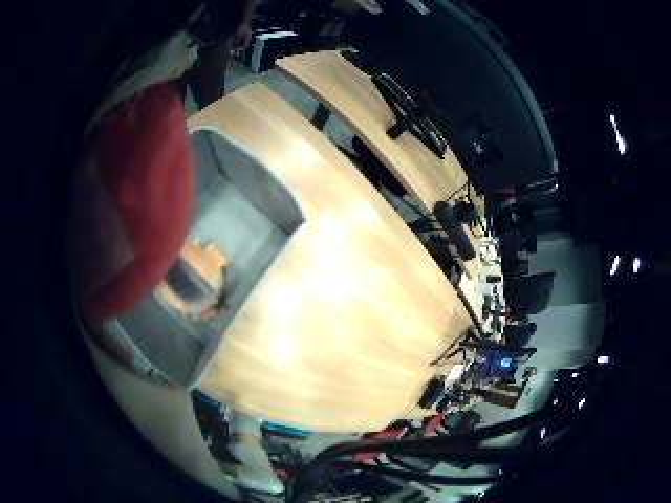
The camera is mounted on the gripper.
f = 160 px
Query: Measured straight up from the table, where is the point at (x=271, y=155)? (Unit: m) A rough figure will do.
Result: 0.00
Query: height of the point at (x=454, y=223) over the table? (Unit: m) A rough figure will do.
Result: 0.12
